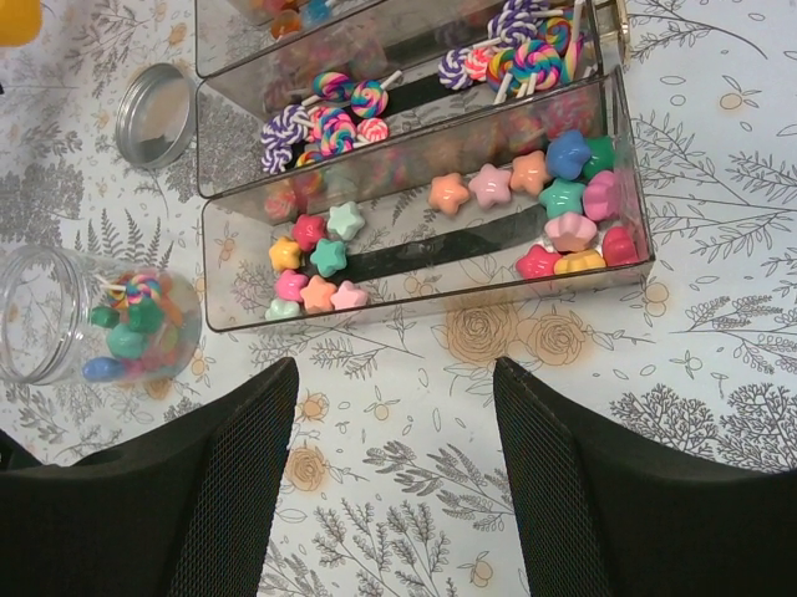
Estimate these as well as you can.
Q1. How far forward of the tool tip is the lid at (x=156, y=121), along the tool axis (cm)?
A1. 29.6 cm

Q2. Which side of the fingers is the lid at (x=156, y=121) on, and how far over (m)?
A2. 0.203 m to the left

